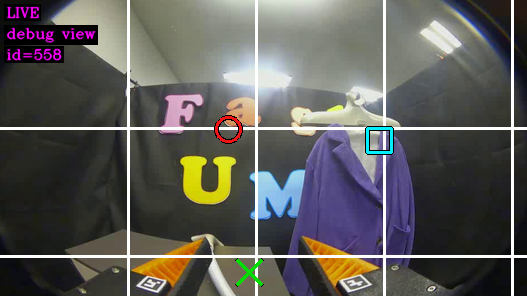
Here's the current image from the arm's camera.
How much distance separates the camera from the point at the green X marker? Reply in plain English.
Along the camera's viewing axis, the point at the green X marker is 32.0 centimeters out.
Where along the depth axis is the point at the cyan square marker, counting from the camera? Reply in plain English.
The point at the cyan square marker is at a depth of 50.7 centimeters.
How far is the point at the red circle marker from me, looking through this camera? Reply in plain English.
The camera depth at the point at the red circle marker is 111.2 centimeters.
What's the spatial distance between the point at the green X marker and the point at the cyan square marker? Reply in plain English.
The actual distance between the point at the green X marker and the point at the cyan square marker is close to 56.2 centimeters.
